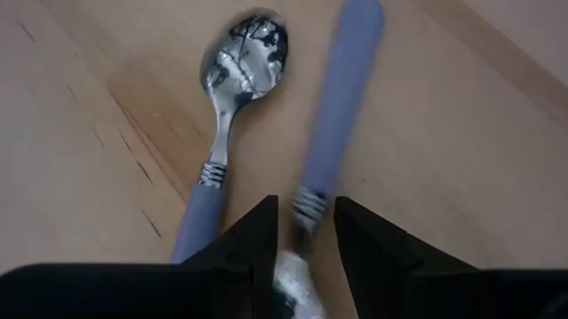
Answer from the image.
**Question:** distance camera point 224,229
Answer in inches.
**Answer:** Roughly 4.3 in from the viewpoint.

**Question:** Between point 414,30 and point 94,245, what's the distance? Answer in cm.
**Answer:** Somewhere around 15.5 cm.

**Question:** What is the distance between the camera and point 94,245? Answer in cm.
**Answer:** I'd say 11.3 cm.

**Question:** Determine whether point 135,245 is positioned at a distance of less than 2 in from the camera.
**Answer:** no

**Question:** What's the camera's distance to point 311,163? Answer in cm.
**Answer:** 10.5 cm.

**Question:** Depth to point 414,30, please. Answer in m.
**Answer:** I'd say 0.115 m.

